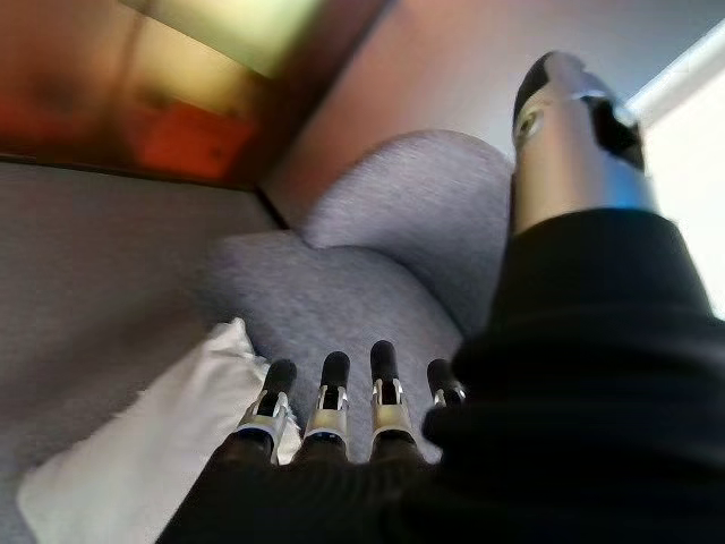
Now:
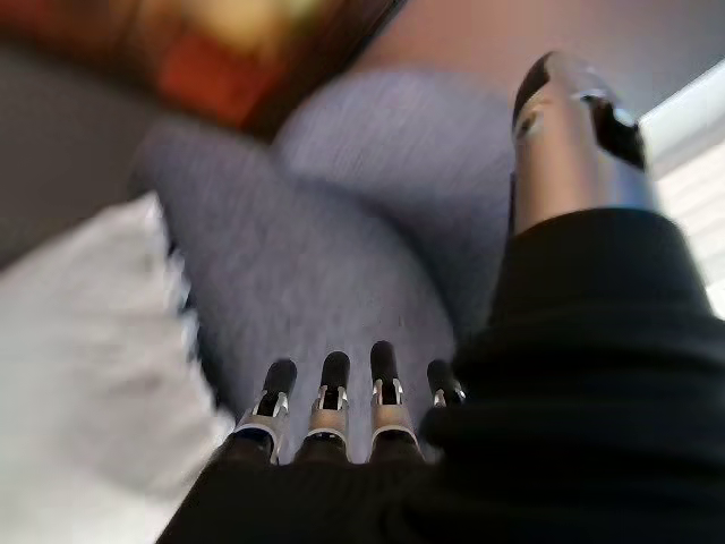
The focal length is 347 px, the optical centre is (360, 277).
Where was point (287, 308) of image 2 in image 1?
[364, 378]
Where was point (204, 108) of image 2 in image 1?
[187, 172]
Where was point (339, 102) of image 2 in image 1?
[353, 184]
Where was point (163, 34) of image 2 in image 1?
[145, 117]
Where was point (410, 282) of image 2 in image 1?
[427, 312]
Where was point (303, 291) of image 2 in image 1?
[368, 358]
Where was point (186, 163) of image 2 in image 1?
[254, 275]
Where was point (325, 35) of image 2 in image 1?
[292, 87]
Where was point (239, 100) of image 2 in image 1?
[219, 158]
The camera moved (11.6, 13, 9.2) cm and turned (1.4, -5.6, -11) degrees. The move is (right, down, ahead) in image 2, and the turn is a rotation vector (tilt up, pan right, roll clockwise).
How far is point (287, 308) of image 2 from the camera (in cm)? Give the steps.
In image 1: (364, 378)
Lens distortion: small
With the camera's turn undone = (364, 378) rotated by (-1.4, 5.6, 11) degrees = (378, 390)
Shift in x = 378 − 287 = 91 px
Pixels from centre = 378 − 360 = 18 px
Depth = (focal length × move right − pixels from centre × move ahead) ÷ shift = (347 × 11.6 − 18 × 9.2) ÷ 91 = (4025.2 − 165.6) ÷ 91 = 3859.6 ÷ 91 = 42.4 cm
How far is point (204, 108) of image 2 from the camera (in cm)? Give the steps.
In image 1: (187, 172)
Lens distortion: small
With the camera's turn undone = (187, 172) rotated by (-1.4, 5.6, 11) degrees = (249, 159)
Shift in y = 159 − 108 = 51 px
Pixels from centre = 159 − 277 = -118 px
Depth = (focal length × move down − pixels from centre × move ahead) ÷ shift = (347 × 13 − (-118) × 9.2) ÷ 51 = (4511 − (-1085.6)) ÷ 51 = 5596.6 ÷ 51 = 109.7 cm
